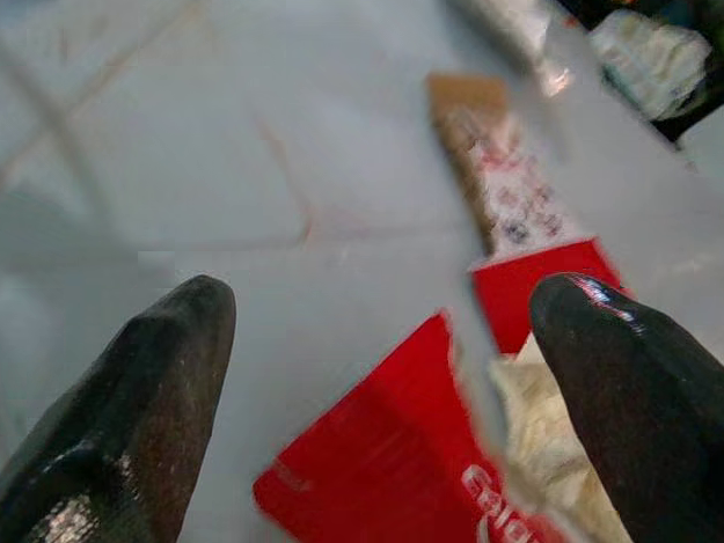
1. Depth reading at point 597,324? A rough figure will do.
3 in
2. Depth reading at point 480,350? A rough figure will do.
7 in
3. Depth reading at point 379,123? A rough figure will do.
9 in
4. Depth reading at point 462,117? A rough figure will do.
10 in
5. Depth reading at point 488,309? A rough figure will do.
8 in
6. Depth reading at point 355,462? A rough figure will do.
5 in
